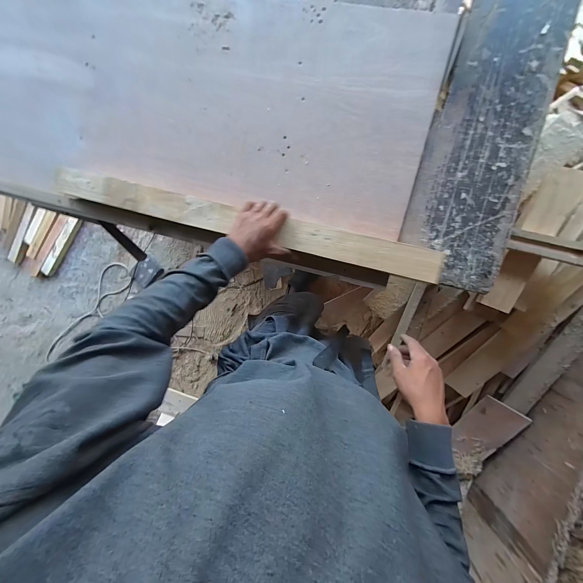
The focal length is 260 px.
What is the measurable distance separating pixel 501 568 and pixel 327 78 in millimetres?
1904

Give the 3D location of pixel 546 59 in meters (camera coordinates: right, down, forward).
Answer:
(0.487, -0.442, 0.500)

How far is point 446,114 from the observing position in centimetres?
52.4

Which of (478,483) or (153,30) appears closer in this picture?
(153,30)

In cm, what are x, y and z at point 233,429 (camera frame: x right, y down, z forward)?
(-4.5, 10.8, 20.4)

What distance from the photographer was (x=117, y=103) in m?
0.61

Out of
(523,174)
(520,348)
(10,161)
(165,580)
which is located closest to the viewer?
(165,580)

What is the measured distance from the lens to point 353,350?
0.76 m

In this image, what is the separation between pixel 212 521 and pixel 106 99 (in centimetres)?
84.4

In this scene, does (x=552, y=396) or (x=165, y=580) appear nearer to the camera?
(x=165, y=580)

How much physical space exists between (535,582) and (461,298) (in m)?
1.12

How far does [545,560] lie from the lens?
0.99 metres

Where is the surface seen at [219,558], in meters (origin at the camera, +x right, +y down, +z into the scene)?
(-0.037, 0.137, 0.134)

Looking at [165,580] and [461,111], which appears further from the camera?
[461,111]

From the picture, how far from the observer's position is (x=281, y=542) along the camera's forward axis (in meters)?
0.15

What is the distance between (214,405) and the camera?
0.24 metres

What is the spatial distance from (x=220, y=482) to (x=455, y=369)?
1.25 meters

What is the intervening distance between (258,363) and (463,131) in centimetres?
59.2

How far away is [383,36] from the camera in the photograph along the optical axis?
1.734 ft

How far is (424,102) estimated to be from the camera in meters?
0.51

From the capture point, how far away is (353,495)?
0.658ft

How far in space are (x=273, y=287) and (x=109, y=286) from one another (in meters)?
1.27

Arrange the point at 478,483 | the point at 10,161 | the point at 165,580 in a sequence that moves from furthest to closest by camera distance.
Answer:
the point at 478,483, the point at 10,161, the point at 165,580
